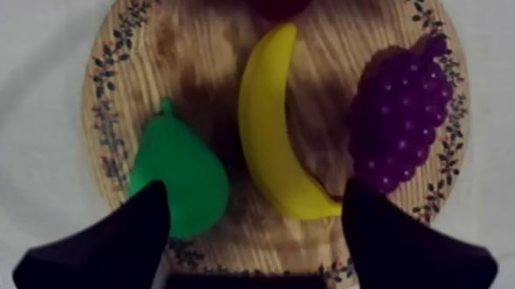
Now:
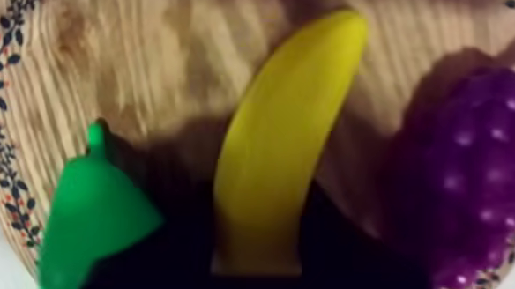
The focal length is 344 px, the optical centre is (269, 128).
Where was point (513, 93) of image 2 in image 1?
[414, 62]
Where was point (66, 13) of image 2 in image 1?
[163, 30]
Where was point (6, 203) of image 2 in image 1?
[103, 157]
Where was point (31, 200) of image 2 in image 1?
[125, 152]
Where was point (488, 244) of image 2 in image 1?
[412, 144]
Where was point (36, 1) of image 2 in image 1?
[142, 22]
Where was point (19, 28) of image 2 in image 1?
[129, 38]
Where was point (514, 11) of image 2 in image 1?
[418, 22]
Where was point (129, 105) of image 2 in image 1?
[202, 84]
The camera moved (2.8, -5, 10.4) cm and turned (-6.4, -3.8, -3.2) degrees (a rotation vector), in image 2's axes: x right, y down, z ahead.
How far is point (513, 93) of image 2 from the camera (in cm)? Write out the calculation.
Match in image 1: (414, 62)
Lens distortion: too large to triangulate
Estimated depth: about 9.4 cm
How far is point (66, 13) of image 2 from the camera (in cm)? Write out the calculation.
Match in image 1: (163, 30)
Lens distortion: too large to triangulate
Estimated depth: about 11.7 cm
